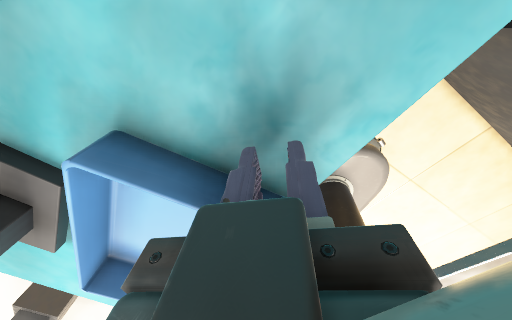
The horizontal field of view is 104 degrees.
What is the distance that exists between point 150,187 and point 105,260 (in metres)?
0.24

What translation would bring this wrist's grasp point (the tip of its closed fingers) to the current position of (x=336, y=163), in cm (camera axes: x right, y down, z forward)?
(6.1, 0.4, 2.9)

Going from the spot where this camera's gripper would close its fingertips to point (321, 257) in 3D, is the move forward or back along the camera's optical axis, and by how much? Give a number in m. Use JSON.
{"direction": "back", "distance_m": 0.096}

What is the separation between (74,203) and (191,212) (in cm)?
10.5

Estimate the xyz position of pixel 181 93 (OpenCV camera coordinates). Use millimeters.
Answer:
(-60, -54, 161)

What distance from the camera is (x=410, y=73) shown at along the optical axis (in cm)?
14.0

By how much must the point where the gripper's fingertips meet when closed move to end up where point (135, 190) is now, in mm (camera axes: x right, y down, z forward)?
(-148, 35, 63)

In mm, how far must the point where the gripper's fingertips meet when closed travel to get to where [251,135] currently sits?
34

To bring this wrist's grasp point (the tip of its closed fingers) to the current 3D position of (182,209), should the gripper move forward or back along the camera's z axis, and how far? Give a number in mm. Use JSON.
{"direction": "forward", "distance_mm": 75}

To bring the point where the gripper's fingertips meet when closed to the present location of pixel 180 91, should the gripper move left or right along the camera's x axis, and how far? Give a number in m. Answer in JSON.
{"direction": "left", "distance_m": 0.075}

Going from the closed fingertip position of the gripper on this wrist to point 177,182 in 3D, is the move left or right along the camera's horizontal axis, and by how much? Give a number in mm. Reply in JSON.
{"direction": "left", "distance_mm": 79}

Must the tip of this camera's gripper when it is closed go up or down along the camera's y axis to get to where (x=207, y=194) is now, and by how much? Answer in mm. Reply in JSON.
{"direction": "down", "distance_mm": 30}

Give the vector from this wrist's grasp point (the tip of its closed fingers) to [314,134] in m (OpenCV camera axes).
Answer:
(0.036, -0.021, 0.014)

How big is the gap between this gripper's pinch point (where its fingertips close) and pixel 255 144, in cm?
3.1

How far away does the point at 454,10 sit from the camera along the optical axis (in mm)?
119

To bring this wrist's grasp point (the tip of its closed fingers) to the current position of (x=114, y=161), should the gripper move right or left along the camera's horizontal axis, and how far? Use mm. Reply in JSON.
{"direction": "left", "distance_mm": 123}

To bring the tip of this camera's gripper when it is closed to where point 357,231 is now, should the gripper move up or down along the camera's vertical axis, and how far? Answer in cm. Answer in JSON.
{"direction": "down", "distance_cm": 2.5}

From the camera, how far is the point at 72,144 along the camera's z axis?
0.20m

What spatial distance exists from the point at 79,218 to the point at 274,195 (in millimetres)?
184

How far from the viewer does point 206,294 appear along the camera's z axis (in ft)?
0.12
